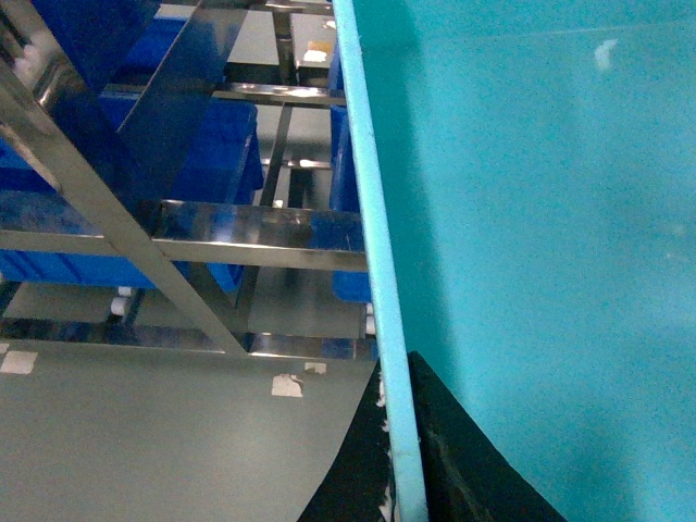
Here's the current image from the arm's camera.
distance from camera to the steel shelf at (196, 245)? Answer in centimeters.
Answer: 32.9 centimeters
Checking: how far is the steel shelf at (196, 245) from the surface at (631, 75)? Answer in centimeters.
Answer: 28.5 centimeters
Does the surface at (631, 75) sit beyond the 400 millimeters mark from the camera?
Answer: no
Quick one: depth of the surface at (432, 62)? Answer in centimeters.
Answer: 19.6 centimeters
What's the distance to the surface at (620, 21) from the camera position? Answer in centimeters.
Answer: 19.6 centimeters
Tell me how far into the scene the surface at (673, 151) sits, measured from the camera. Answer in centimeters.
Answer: 18.5 centimeters
